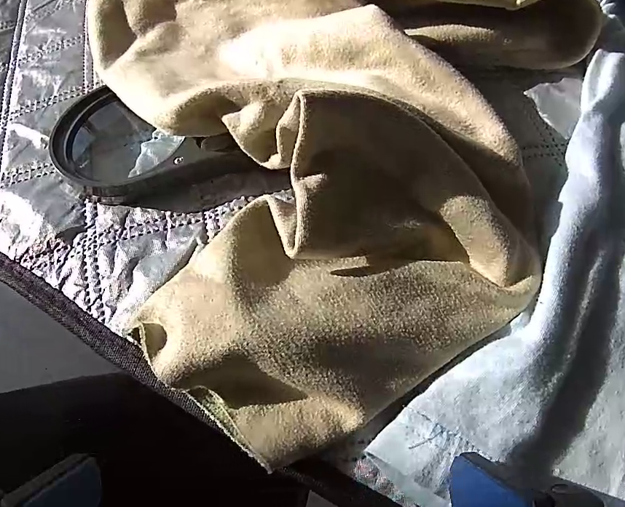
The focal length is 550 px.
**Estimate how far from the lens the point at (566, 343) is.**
about 159 millimeters

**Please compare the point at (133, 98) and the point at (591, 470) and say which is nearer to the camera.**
the point at (591, 470)

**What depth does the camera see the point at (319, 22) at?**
about 224 millimeters

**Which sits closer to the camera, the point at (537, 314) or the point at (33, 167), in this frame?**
the point at (537, 314)

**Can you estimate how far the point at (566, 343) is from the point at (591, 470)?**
about 43 millimeters

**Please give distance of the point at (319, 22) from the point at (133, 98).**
about 86 millimeters

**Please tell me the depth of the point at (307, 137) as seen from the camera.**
about 165 millimeters

